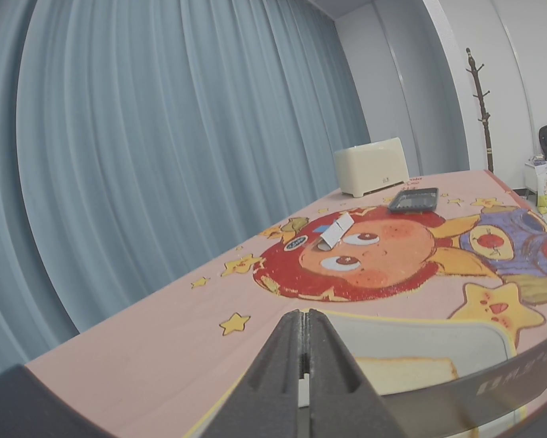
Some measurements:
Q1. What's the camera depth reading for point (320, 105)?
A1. From the viewpoint of this photo, point (320, 105) is 58.6 inches away.

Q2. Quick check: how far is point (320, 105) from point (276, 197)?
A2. distance from point (320, 105) to point (276, 197) is roughly 35.9 inches

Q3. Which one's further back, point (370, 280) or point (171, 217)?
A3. From the camera's viewpoint, the farther of point (370, 280) and point (171, 217) is point (171, 217).

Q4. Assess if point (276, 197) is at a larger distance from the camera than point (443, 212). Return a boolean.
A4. True

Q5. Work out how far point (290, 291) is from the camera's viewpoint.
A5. Point (290, 291) lies at roughly 10.1 inches from the camera.

